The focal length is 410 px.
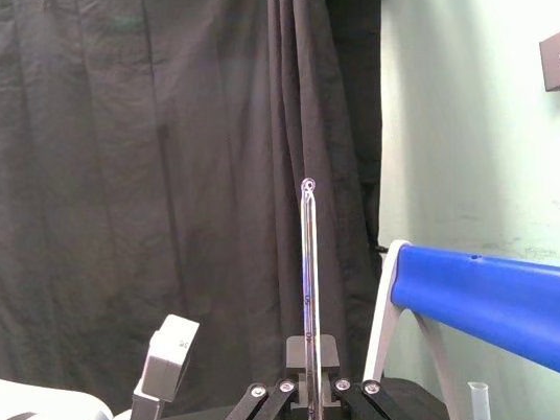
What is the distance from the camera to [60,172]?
1178 millimetres

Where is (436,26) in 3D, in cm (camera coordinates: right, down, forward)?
(39.1, -46.0, 100.8)

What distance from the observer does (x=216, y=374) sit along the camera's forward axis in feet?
3.84

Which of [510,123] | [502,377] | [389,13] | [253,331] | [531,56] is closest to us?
[531,56]

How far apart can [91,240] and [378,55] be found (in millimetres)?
973

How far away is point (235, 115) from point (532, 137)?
74.6cm

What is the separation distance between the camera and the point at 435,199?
3.558ft

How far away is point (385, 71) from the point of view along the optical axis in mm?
1249

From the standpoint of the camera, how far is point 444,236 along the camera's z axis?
1.06 meters

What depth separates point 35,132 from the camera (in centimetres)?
118.0

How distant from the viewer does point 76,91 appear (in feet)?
3.86

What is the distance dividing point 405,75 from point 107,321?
1106mm

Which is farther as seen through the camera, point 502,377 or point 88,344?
point 88,344

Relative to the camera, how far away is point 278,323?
1081mm

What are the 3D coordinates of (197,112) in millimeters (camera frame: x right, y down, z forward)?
(-234, -280, 1174)

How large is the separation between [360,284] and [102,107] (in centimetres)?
86.8

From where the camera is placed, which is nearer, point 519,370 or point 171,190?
point 519,370
